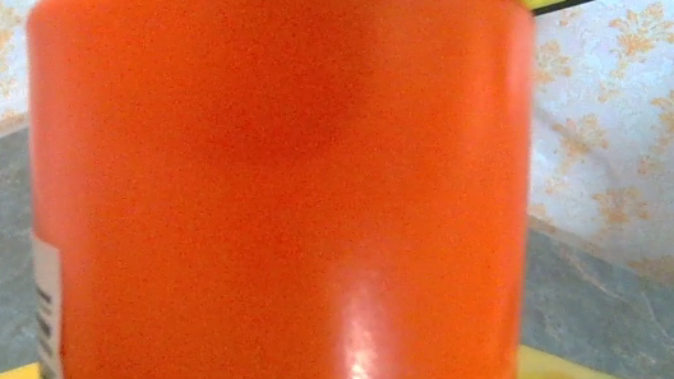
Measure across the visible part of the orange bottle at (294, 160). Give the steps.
Actual span ≈ 5.3 cm
Endpoints: (33, 160), (526, 160)
Apparent span = 526 − 33 = 493 px
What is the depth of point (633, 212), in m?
0.563
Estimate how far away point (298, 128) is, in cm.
4.4
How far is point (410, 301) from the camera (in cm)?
4.8
